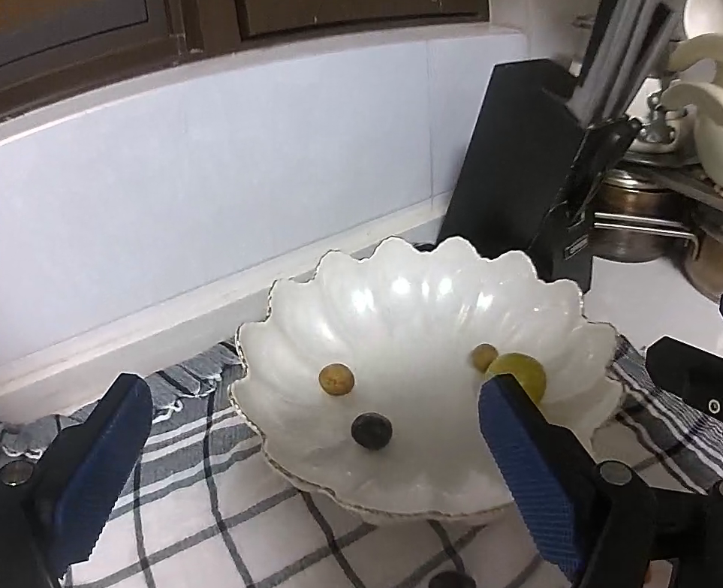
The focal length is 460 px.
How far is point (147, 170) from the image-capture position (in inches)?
13.12

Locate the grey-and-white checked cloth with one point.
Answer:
(209, 570)

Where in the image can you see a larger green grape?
(516, 372)

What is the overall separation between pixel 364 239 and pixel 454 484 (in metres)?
0.283

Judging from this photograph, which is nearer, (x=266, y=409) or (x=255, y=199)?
(x=266, y=409)

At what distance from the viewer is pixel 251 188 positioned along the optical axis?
39.9cm

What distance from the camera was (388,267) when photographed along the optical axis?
1.433 ft

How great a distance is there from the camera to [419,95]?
45.7 cm

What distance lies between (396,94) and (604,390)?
1.108 ft

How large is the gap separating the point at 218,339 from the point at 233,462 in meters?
0.137

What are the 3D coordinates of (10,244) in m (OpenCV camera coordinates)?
(-0.278, -0.034, 0.288)

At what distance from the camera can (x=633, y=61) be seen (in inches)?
11.18

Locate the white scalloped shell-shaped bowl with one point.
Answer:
(396, 262)

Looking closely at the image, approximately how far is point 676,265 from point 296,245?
47.3cm

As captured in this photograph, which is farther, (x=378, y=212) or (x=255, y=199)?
(x=378, y=212)

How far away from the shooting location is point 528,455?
0.296 feet

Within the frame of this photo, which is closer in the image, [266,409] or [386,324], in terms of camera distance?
[266,409]

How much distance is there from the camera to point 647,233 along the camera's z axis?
18.72 inches

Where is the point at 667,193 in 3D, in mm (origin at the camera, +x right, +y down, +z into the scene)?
(353, -104, 434)

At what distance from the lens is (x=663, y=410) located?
0.326 meters
